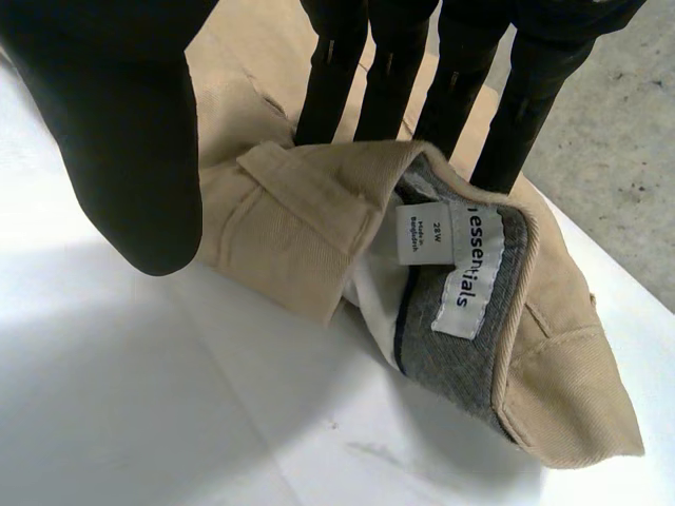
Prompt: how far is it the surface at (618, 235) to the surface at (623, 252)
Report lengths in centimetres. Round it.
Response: 2 cm.

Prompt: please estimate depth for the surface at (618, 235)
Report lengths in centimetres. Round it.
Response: 51 cm.

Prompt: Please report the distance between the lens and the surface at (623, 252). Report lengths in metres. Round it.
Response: 0.51 m.

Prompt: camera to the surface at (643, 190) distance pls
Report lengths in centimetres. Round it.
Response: 49 cm.

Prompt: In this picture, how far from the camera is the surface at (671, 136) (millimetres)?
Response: 461 mm.

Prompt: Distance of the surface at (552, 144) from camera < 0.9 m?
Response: Yes.

